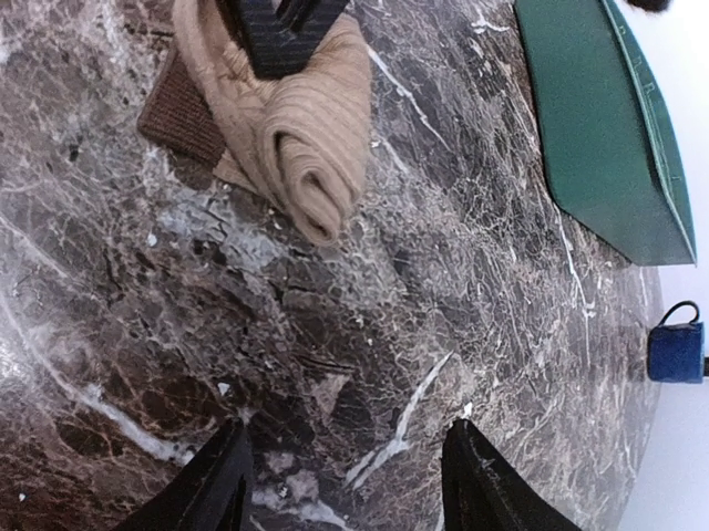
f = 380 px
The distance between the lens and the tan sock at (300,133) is 8.8 centimeters.
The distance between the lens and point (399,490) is 13.6 centimeters.
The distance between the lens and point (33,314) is 7.6 centimeters.
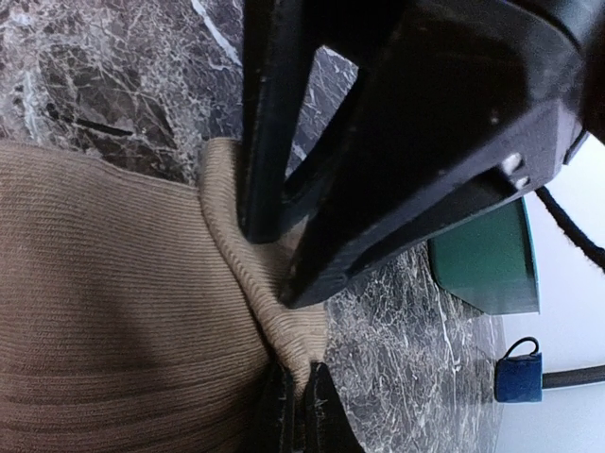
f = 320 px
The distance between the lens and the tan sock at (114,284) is 6.6 centimeters.
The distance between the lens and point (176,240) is 8.3 centimeters.
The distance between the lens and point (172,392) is 6.9 centimeters.
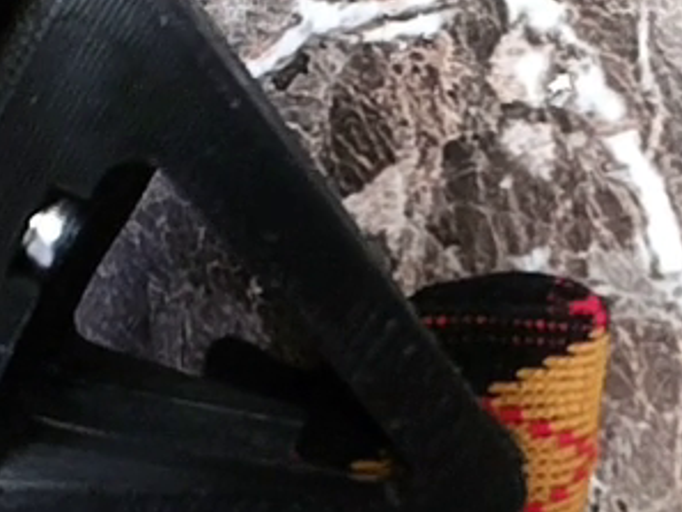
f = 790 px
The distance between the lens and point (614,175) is 12.1 centimeters.
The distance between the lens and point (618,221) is 12.0 centimeters.
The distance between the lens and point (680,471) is 11.0 centimeters.
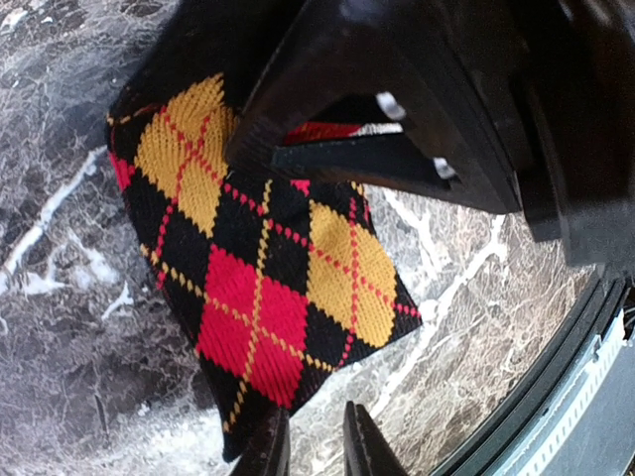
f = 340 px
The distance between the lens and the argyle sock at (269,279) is 12.5 centimeters.
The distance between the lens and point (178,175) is 11.5 centimeters.
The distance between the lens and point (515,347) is 18.7 centimeters.
